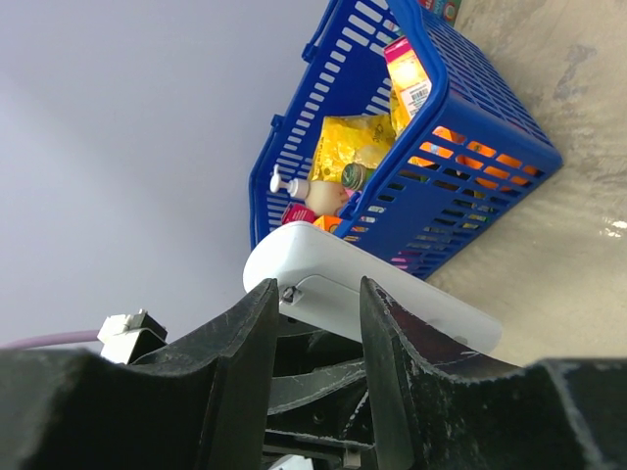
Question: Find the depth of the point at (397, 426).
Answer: About 0.077 meters

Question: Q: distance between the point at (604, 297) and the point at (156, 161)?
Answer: About 0.597 meters

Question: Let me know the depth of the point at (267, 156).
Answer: About 0.623 meters

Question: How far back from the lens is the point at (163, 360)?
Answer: About 0.073 meters

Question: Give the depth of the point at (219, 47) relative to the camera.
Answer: About 0.615 meters

